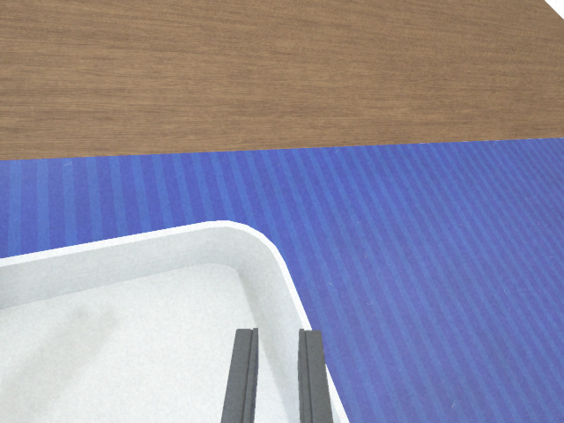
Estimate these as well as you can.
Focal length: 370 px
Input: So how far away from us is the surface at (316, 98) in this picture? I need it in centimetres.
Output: About 191.4 cm.
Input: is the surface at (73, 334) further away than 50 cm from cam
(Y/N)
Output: N.
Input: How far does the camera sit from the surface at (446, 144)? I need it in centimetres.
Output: About 47.6 cm.
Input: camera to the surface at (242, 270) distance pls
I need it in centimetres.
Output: About 28.8 cm.
